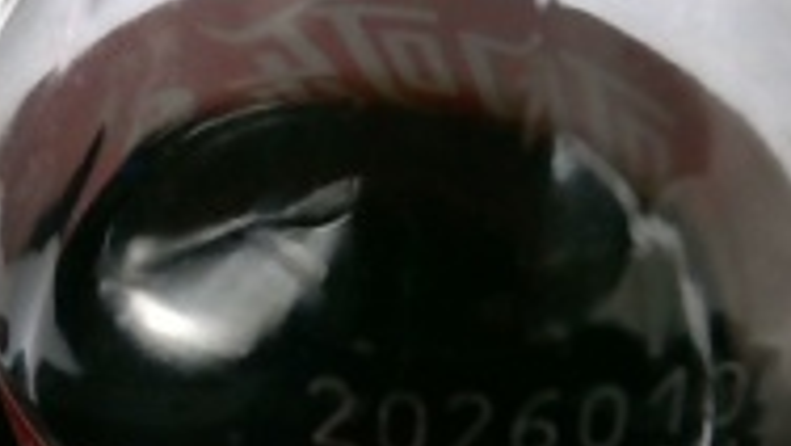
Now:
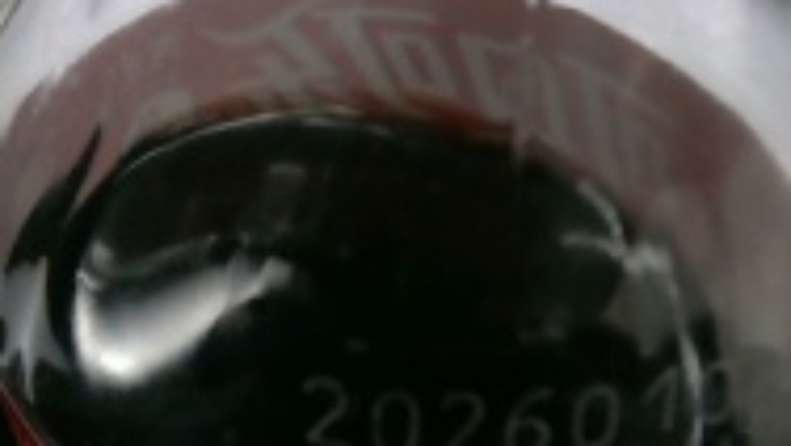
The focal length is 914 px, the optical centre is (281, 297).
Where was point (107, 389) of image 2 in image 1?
moved
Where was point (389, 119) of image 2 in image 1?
moved
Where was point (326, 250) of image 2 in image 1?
moved
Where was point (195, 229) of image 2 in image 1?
moved
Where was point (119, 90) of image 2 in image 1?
moved
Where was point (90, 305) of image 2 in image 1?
moved
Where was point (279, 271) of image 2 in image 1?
moved
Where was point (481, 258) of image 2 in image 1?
moved
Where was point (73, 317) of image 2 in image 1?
moved
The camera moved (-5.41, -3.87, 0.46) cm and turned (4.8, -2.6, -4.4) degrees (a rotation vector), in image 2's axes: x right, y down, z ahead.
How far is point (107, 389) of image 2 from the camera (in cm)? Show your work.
Same point in image 1: it moved, so can't triangulate
Depth: about 6.4 cm
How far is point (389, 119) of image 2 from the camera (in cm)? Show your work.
Same point in image 1: it moved, so can't triangulate
Depth: about 6.0 cm
